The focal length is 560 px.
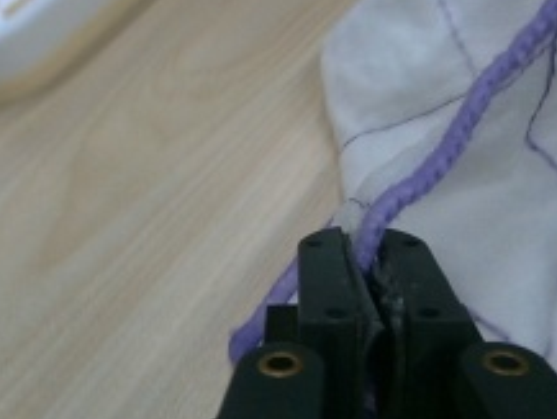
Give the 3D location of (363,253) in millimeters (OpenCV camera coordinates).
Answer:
(15, 8, 100)

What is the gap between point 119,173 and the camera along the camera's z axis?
0.18 metres

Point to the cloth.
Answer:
(486, 145)

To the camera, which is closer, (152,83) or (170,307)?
(170,307)

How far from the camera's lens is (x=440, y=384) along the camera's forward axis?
72mm

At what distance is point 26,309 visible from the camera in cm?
15.3

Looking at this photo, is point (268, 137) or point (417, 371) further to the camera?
point (268, 137)

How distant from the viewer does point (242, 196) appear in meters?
0.17

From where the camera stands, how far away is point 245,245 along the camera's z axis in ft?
0.54

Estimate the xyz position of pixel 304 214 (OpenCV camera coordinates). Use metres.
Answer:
(0.008, 0.002, 0.169)

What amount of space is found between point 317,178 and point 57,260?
8.0cm

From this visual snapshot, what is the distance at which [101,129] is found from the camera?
0.19m

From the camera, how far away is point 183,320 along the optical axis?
150 millimetres

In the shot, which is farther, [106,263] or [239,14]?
[239,14]

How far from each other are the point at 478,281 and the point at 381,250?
0.101 feet

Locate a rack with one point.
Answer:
(11, 3)

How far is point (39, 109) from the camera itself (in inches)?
7.89

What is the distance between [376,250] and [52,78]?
0.15 metres

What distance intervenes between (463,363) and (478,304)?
0.05 metres
